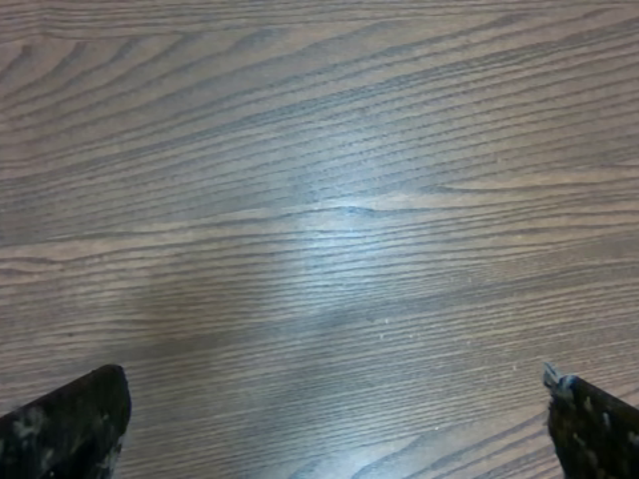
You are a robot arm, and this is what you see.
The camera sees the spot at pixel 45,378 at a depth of 26.8 centimeters.
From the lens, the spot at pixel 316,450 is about 28.0 centimeters away.
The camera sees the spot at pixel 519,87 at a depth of 30.8 centimeters.
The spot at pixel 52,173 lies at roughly 27.5 centimeters from the camera.
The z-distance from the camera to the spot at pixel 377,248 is 29.1 centimeters.
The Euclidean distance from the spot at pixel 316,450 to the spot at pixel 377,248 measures 13.8 centimeters.
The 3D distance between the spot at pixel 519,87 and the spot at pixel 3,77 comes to 34.3 centimeters.
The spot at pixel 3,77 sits 27.6 centimeters from the camera.
